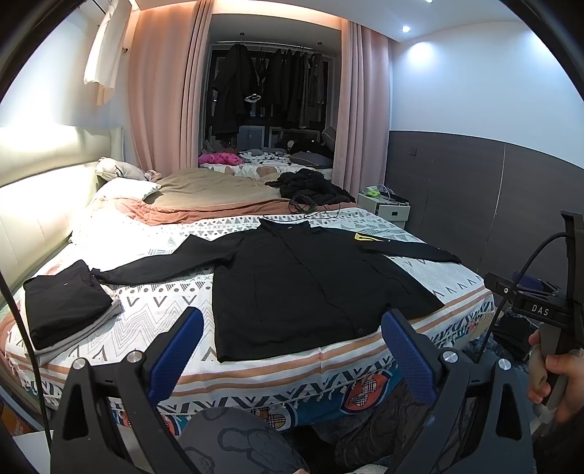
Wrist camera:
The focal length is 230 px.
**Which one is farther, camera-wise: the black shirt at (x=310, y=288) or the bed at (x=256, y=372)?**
the black shirt

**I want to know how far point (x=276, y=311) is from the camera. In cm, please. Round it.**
48 centimeters

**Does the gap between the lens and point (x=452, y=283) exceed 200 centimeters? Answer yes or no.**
no

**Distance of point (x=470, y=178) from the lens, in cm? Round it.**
132 centimeters

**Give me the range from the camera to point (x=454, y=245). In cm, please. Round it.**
156 centimeters

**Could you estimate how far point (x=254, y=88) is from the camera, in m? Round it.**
2.09 meters

